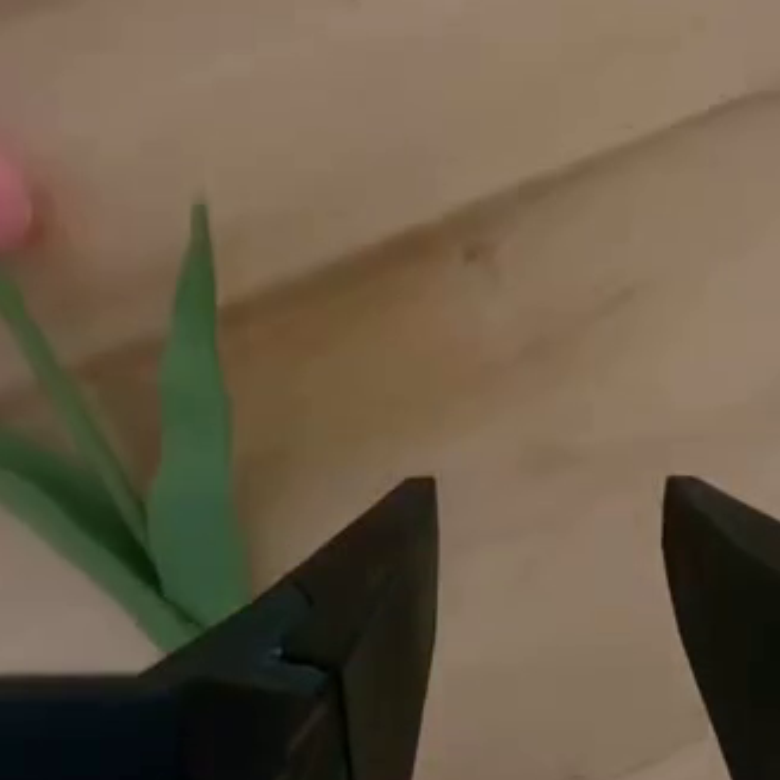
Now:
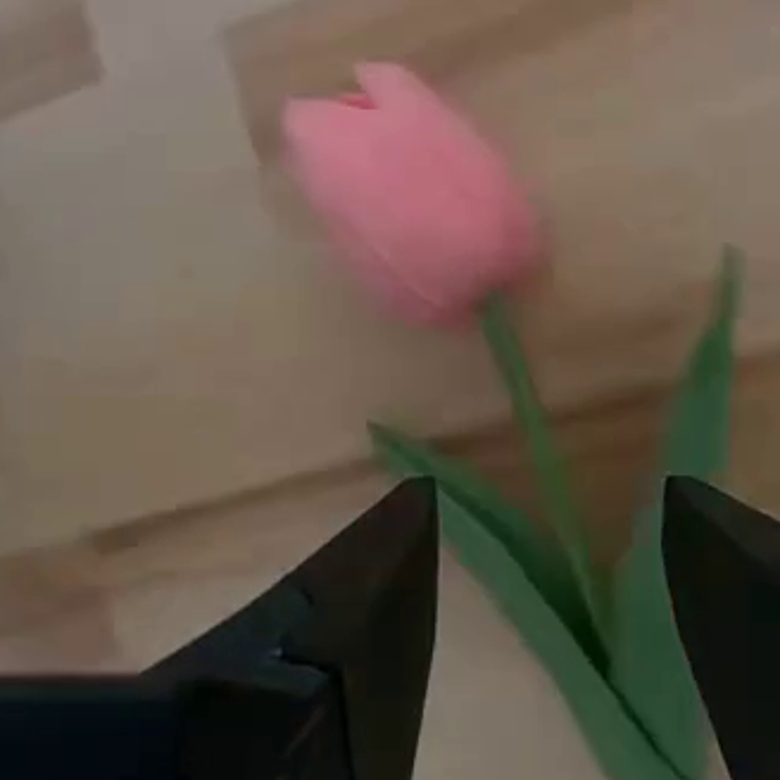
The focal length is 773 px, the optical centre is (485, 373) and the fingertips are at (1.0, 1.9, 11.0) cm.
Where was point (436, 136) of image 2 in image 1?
out of view
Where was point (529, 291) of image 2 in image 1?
[40, 252]
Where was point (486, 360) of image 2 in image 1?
out of view
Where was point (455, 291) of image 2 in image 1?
out of view
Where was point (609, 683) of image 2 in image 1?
[164, 597]
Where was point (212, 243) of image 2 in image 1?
out of view
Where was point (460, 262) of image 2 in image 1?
out of view
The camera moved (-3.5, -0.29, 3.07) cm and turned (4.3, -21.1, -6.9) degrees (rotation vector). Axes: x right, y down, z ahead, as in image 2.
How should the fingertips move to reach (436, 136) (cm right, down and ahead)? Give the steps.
Match in image 1: out of view, so can't triangulate
Depth ≈ 14.3 cm
Right of the camera = (x − centre x) × depth / focal length = (436 − 485) × 14.3 / 773 = -0.9 cm
Down from the camera = (y − centre y) × depth / focal length = (136 − 373) × 14.3 / 773 = -4.4 cm
Offset = (right, down, depth) − fingertips = (-0.9, -4.4, 14.3) − (1.0, 1.9, 11.0) = (-1.9, -6.3, 3.3) cm
If I closed now, would that point be between the fingertips? no
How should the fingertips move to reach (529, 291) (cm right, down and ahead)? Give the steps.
Match in image 1: (40, 252)
Lens distortion: small
With the camera's turn undone = (40, 252) rotated by (-4.3, 21.1, 6.9) degrees = (378, 292)
Shift in x = 378 − 529 = -151 px
Pixels from centre = 378 − 485 = -107 px
Depth = (focal length × move right − pixels from centre × move ahead) / shift = (773 × (-3.5) − (-107) × 3.07) / (-151) = (-2705.5 − (-328.49)) / (-151) = -2377.01 / (-151) = 15.7 cm
Right of the camera = (x − centre x) × depth / focal length = (529 − 485) × 15.7 / 773 = 0.9 cm
Down from the camera = (y − centre y) × depth / focal length = (291 − 373) × 15.7 / 773 = -1.7 cm
Offset = (right, down, depth) − fingertips = (0.9, -1.7, 15.7) − (1.0, 1.9, 11.0) = (-0.1, -3.6, 4.7) cm
If I closed now, would that point be between the fingertips? no
